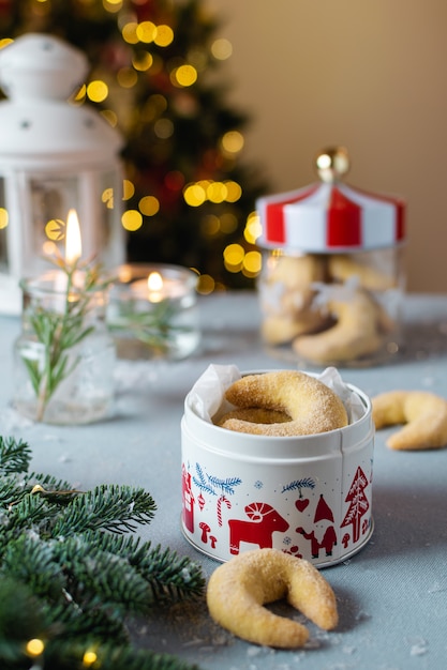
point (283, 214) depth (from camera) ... 97 centimetres
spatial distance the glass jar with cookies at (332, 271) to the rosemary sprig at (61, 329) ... 22 centimetres
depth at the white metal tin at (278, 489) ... 68 centimetres
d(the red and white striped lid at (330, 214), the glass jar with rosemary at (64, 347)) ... 22 centimetres
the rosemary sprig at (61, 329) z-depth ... 86 centimetres
